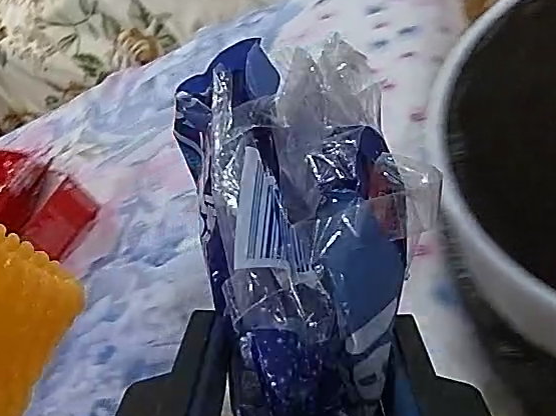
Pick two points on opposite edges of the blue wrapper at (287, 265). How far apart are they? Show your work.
True size ≈ 3.8 cm
Opposite edges: (212, 281), (412, 240)
Size in pixels = √((412 − 212)² + (281 − 240)²) = 204 px
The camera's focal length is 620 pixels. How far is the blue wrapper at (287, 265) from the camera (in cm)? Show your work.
Distance from the camera = focal length × true size ÷ size in pixels = 620 × 3.8 ÷ 204 = 11.5 cm
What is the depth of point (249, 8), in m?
0.83
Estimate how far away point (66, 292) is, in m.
0.18
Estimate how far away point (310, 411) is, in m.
0.10
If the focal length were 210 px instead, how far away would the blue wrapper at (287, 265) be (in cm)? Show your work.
Distance from the camera = focal length × true size ÷ size in pixels = 210 × 3.8 ÷ 204 = 3.9 cm
